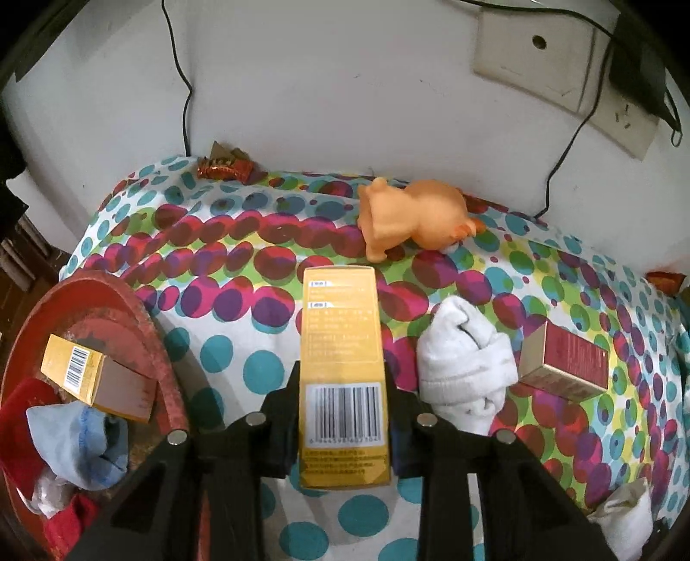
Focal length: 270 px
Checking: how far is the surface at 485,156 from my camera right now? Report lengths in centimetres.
15.5
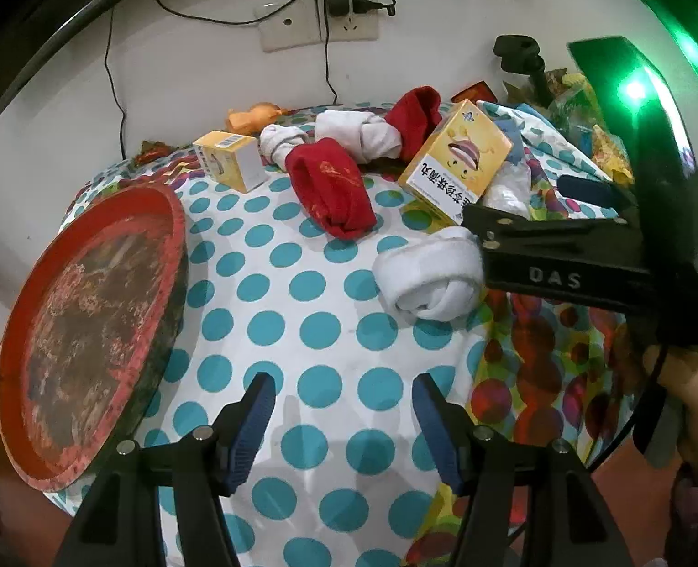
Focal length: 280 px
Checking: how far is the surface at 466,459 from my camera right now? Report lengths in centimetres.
6.2
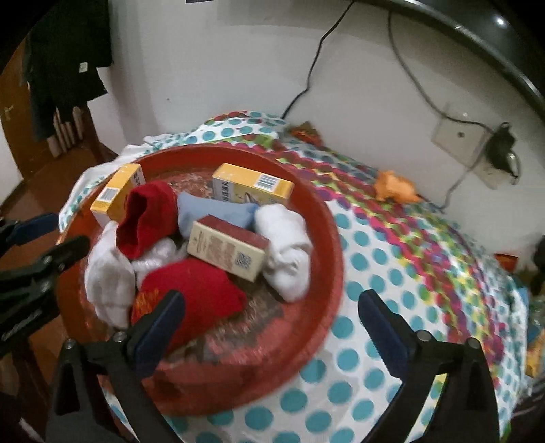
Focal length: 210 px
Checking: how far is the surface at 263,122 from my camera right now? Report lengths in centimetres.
38.3
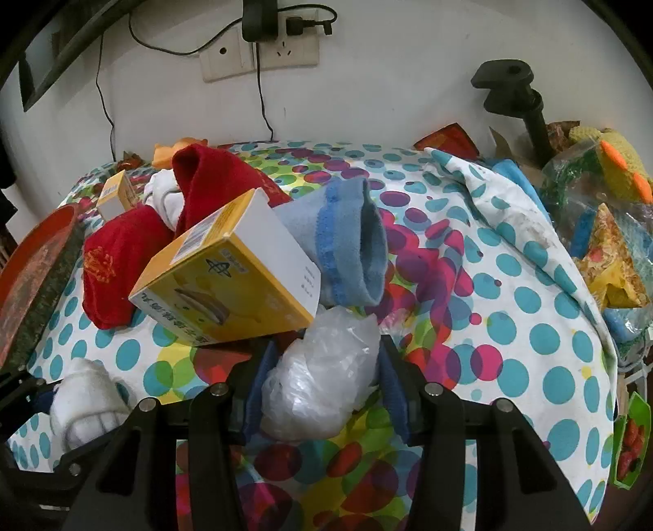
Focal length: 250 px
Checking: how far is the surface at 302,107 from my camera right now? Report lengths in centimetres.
26.1
